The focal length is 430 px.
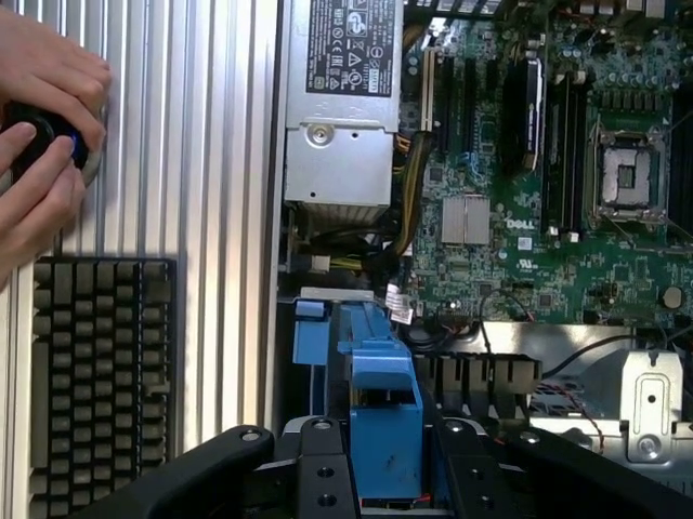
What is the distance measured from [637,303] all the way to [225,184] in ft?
1.371

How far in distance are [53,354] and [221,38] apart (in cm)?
34.0

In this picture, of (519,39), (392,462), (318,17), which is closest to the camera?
(392,462)

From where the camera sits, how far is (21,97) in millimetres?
359

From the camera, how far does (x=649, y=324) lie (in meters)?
0.409

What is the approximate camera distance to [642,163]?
406mm

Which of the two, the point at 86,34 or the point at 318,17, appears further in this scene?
the point at 86,34

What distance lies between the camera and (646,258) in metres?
0.409

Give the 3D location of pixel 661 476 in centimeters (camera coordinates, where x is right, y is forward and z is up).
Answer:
(24.4, 32.7, -16.5)

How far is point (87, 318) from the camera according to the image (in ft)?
1.258

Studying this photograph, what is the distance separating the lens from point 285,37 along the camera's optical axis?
24.9 cm

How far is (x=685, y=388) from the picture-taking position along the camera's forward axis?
39.0cm

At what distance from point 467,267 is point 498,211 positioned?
0.201ft

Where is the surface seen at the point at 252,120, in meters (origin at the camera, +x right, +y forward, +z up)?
(-0.092, 0.421, 0.143)

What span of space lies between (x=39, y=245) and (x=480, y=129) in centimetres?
42.6

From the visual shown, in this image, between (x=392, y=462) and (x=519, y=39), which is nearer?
(x=392, y=462)

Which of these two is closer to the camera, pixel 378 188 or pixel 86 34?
pixel 378 188

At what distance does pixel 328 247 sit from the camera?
0.339m

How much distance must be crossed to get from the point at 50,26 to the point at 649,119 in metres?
0.593

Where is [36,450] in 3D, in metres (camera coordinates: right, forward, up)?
(-0.282, 0.384, -0.170)

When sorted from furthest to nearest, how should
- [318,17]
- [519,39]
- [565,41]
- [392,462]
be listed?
[565,41]
[519,39]
[318,17]
[392,462]

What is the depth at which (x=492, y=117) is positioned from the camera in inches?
15.89

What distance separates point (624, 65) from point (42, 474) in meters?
0.669
